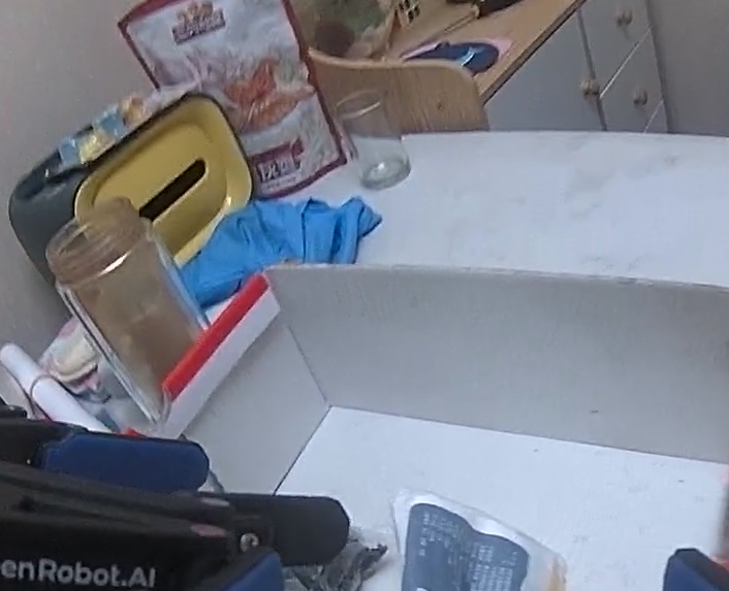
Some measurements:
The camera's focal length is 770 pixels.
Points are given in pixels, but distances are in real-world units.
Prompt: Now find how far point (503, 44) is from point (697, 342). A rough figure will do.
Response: About 60 centimetres.

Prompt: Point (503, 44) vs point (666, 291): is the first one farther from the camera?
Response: Yes.

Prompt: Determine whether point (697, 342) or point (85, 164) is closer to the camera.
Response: Point (697, 342).

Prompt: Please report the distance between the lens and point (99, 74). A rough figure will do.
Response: About 79 centimetres.

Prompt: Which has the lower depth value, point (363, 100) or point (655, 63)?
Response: Point (363, 100).

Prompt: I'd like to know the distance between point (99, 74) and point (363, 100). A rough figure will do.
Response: About 31 centimetres.

